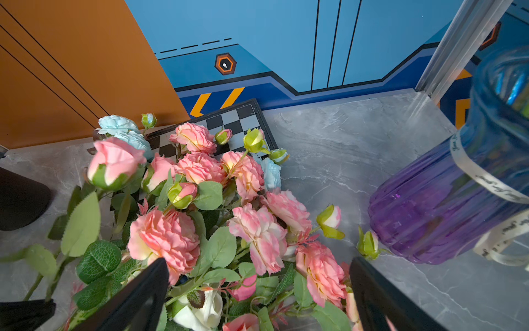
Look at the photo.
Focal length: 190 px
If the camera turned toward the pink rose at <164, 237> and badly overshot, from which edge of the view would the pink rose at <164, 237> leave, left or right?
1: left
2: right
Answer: 2
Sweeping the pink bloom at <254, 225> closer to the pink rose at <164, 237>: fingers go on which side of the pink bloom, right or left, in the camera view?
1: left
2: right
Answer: 2
